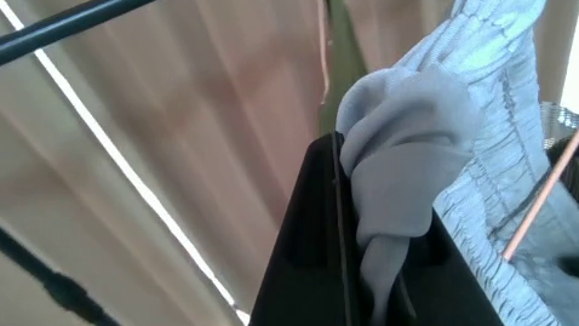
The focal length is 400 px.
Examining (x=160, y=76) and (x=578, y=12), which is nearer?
(x=160, y=76)

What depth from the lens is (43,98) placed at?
606mm

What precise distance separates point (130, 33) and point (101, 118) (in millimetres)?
146

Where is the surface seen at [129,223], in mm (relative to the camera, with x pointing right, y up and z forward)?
(-303, -115, 777)

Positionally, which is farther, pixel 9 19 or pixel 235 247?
pixel 235 247

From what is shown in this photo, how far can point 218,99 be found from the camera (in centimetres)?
72.6

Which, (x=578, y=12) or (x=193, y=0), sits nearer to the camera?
(x=193, y=0)

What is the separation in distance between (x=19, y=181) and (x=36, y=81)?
0.177 meters

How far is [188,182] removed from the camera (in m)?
0.788

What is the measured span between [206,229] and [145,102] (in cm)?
32.2

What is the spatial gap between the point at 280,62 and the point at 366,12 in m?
0.194

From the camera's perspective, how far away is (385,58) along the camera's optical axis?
32.99 inches

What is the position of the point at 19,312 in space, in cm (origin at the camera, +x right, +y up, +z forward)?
(-52.1, -29.0, 80.5)

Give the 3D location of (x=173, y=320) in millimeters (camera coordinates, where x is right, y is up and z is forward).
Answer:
(-282, -389, 994)

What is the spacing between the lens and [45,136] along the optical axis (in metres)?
0.635

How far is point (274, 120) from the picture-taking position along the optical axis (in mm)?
805

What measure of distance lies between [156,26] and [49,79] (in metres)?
0.171

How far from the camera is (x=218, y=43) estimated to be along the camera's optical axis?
67.1 cm

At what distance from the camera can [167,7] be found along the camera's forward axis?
2.001ft

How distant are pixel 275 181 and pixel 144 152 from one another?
290 mm

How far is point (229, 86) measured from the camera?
0.724 meters
